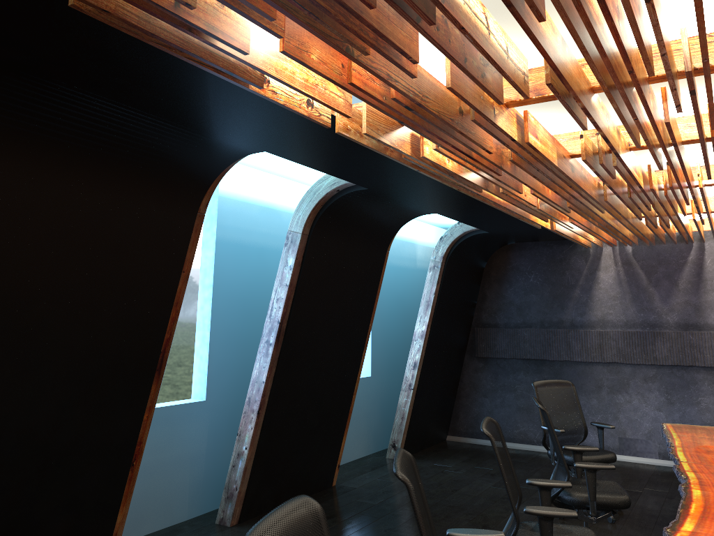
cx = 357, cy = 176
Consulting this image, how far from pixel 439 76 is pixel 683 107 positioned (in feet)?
7.03

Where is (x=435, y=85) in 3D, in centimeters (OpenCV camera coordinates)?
(42, -48, 324)

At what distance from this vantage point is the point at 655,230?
296 inches

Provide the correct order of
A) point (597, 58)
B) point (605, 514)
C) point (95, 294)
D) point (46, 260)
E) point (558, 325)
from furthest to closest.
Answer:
point (558, 325)
point (605, 514)
point (95, 294)
point (46, 260)
point (597, 58)

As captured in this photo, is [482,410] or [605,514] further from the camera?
[482,410]

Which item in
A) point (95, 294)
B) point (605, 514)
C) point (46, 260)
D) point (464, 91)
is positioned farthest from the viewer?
point (605, 514)

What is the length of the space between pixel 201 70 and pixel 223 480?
4859 millimetres

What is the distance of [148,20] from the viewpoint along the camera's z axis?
2.32 meters

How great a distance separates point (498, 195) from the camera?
529cm

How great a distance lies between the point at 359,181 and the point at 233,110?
77.3 inches

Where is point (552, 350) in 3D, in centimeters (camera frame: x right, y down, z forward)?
(291, 260, 911)

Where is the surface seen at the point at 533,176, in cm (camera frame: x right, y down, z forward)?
(132, 1, 457)

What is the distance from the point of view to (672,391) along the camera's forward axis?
27.0 feet

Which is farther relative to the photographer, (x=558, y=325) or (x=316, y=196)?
(x=558, y=325)

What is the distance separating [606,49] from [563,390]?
5.23 m

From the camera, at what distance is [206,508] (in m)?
5.98

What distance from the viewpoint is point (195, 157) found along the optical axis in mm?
4323

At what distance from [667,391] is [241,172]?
6.38 metres

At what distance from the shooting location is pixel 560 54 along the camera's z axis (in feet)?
8.79

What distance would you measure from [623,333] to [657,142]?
17.8 feet

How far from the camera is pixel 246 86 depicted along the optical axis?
9.43ft

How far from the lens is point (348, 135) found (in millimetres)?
3632

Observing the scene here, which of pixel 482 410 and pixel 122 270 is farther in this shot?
pixel 482 410
